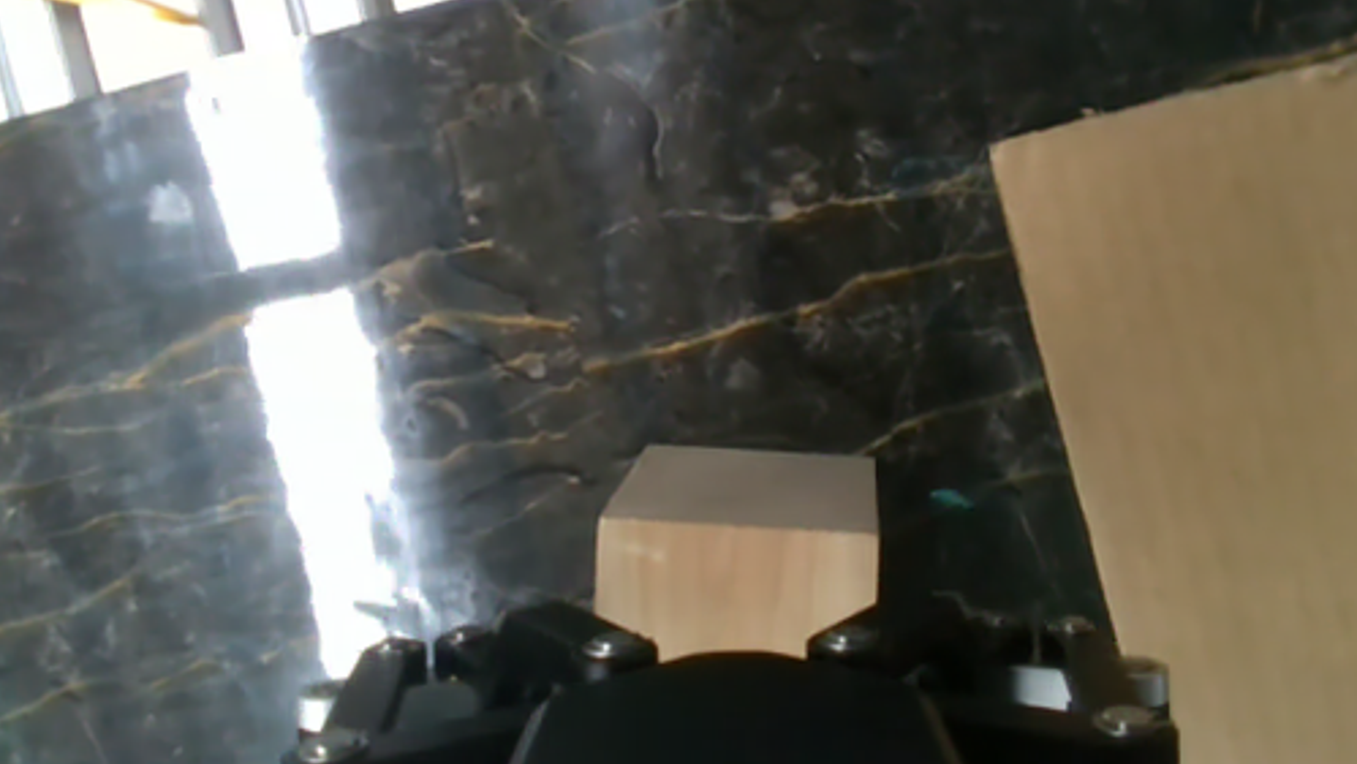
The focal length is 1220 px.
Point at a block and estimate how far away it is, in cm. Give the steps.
Position in the image: (735, 556)
Edge pixels: (596, 553), (877, 553)
Span in pixels = 877 − 596 = 281 px
Physical span ≈ 5.8 cm
Depth = focal length × physical span / span in pixels = 1220 × 5.8 / 281 = 25.2 cm
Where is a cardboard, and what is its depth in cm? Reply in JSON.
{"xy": [1317, 240], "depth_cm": 28.7}
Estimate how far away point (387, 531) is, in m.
0.322
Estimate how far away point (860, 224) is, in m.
0.302
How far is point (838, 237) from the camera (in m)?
0.303
